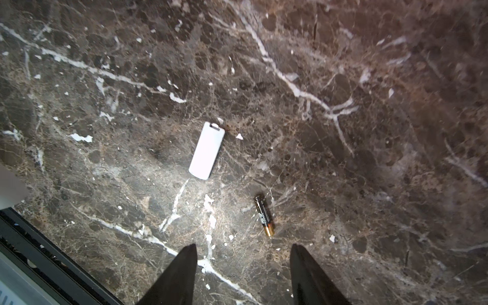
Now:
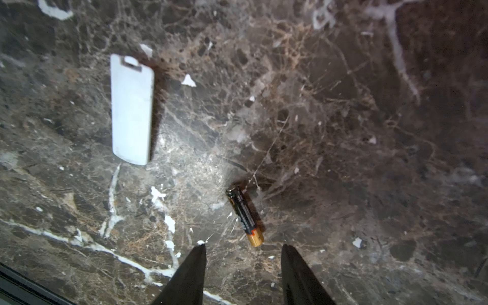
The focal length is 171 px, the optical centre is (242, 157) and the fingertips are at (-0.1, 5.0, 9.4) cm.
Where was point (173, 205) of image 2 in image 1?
[217, 208]
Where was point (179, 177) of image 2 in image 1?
[224, 189]
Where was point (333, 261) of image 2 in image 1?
[318, 253]
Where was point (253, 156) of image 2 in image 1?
[270, 178]
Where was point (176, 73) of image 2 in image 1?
[233, 132]
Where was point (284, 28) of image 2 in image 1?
[289, 118]
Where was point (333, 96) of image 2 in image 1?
[312, 150]
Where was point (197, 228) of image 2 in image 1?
[230, 225]
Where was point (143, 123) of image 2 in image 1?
[212, 155]
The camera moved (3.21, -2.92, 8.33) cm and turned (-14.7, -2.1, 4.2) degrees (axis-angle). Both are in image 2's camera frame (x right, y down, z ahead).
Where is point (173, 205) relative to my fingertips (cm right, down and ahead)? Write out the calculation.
In image 1: (217, 208)
Lens distortion: small
Without the rotation = (217, 208) rotated by (14.7, 2.1, -4.2) degrees = (226, 164)
Disparity in x = 226 − 173 = 53 px
Pixels from centre = 226 − 242 = -16 px
Depth = (focal length × move right − pixels from centre × move ahead) ÷ disparity = (171 × 3.21 − (-16) × 8.33) ÷ 53 = (548.91 − (-133.28)) ÷ 53 = 682.19 ÷ 53 = 12.9 cm
Right of the camera ≈ -5.1 cm
Down from the camera ≈ 3.4 cm
Offset = (right, down, depth) − fingertips = (-5.1, 3.4, 12.9) − (-0.1, 5.0, 9.4) = (-5.0, -1.6, 3.5) cm
Would the fingertips close on that exact spot? no
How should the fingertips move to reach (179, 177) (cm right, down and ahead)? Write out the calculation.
In image 1: (224, 189)
Lens distortion: small
Without the rotation = (224, 189) rotated by (14.7, 2.1, -4.2) degrees = (231, 146)
Disparity in x = 231 − 179 = 52 px
Pixels from centre = 231 − 242 = -11 px
Depth = (focal length × move right − pixels from centre × move ahead) ÷ disparity = (171 × 3.21 − (-11) × 8.33) ÷ 52 = (548.91 − (-91.63)) ÷ 52 = 640.54 ÷ 52 = 12.3 cm
Right of the camera = (x − centre x) × depth ÷ focal length = (179 − 242) × 12.3 ÷ 171 = -4.5 cm
Down from the camera = (y − centre y) × depth ÷ focal length = (177 − 157) × 12.3 ÷ 171 = 1.4 cm
Offset = (right, down, depth) − fingertips = (-4.5, 1.4, 12.3) − (-0.1, 5.0, 9.4) = (-4.4, -3.6, 2.9) cm
Would the fingertips close on that exact spot? no
